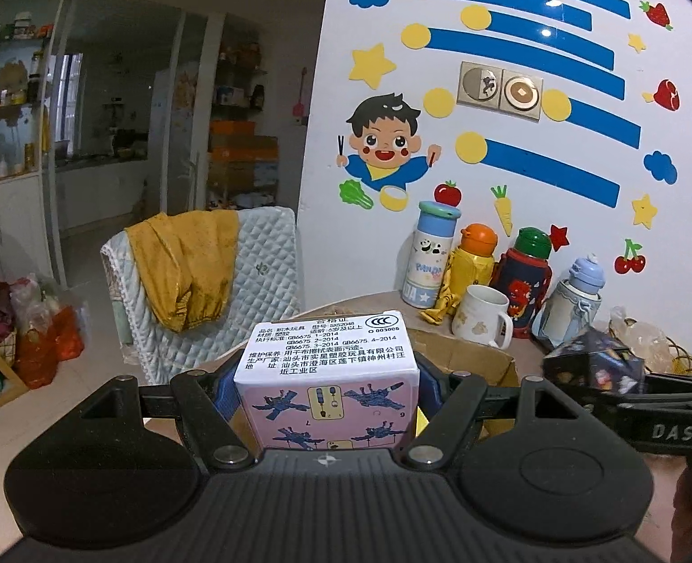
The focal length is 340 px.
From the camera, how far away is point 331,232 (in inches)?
30.23

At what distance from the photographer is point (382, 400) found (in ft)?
0.356

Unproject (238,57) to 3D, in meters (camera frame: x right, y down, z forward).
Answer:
(-0.986, -2.105, 2.482)

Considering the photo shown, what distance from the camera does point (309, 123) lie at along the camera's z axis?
27.87 inches

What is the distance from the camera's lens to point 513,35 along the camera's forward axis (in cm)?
46.1

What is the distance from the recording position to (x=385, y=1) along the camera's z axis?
53.7 cm

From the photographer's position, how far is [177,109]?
2.353m

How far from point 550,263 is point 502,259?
0.410 ft

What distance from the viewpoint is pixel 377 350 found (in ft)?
0.374

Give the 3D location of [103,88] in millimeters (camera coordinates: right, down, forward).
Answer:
(-2824, -2274, 2598)

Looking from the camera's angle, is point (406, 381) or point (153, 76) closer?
point (406, 381)

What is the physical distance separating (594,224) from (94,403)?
2.422 ft

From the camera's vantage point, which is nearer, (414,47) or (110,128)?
(414,47)

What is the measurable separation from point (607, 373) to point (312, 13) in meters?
3.367

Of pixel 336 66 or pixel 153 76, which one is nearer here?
pixel 336 66

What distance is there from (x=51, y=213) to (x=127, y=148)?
7.204 ft

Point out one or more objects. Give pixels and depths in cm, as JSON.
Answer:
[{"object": "white mug", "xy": [482, 317], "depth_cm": 49.7}, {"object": "cube", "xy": [592, 364], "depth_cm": 13.5}, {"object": "open cardboard box", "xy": [482, 360], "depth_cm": 32.4}, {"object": "chair", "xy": [259, 279], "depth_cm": 63.9}]

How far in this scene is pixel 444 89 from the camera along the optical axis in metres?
0.565
